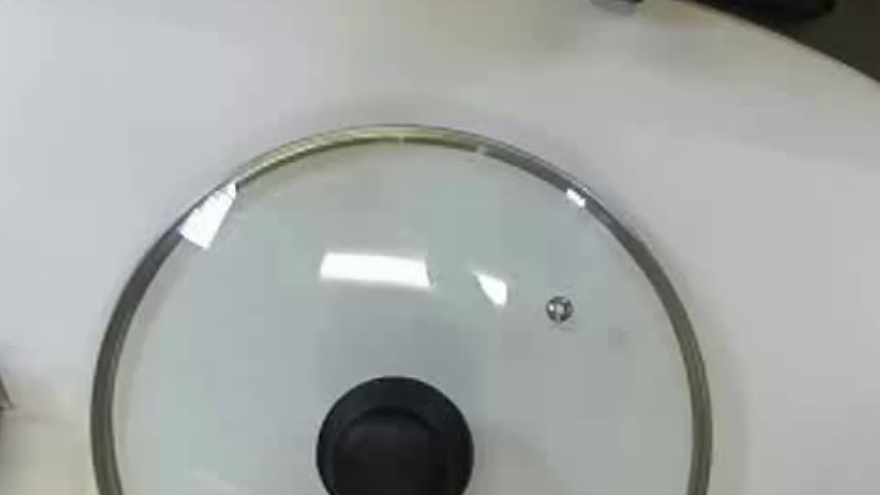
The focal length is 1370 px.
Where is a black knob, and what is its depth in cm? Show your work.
Location: (395, 439)
Edges: (316, 453), (471, 453)
Size in the image = 471 - 316 = 155 px
Actual size ≈ 5.7 cm
Distance from the camera = focal length * actual size / size in the image = 1370 * 5.7 / 155 = 50.4 cm
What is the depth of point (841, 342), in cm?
54.1
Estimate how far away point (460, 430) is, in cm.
50.7
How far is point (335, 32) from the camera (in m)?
0.53
